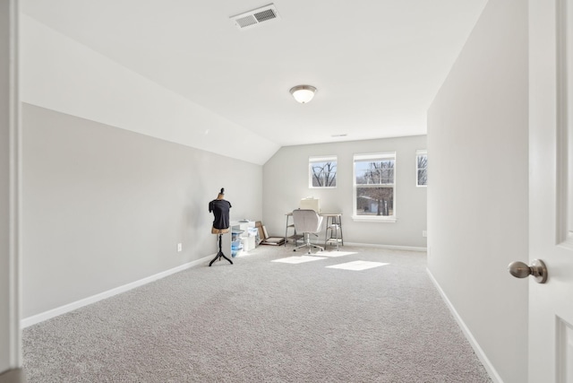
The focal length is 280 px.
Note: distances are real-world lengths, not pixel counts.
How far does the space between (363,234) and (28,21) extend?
587cm

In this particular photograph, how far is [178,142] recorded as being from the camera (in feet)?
13.7

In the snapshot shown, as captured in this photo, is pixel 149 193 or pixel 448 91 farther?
pixel 149 193

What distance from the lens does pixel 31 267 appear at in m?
2.44

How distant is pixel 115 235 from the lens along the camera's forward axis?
321 cm

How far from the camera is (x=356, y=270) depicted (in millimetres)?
4215

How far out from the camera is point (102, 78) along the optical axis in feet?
8.74

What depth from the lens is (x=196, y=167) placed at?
4.59 m

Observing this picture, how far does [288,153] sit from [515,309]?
568 centimetres

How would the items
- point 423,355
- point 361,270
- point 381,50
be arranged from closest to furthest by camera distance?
1. point 423,355
2. point 381,50
3. point 361,270

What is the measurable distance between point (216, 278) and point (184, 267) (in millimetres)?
771

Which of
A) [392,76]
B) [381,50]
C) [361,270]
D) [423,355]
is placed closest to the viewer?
[423,355]

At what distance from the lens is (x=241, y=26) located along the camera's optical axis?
81.4 inches

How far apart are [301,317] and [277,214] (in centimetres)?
427

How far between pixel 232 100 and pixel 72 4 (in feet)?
6.42

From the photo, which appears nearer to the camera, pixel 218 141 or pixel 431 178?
pixel 431 178

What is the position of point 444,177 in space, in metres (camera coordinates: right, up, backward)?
(1.67, 0.15, -2.90)

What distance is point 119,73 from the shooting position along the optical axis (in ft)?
8.91

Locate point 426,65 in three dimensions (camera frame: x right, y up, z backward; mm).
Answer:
(1364, 1229, -2680)

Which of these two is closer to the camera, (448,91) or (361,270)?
(448,91)

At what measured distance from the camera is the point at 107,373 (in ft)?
5.85

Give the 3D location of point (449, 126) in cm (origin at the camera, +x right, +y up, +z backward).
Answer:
(159, 63, -269)

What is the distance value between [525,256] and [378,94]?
8.62 feet
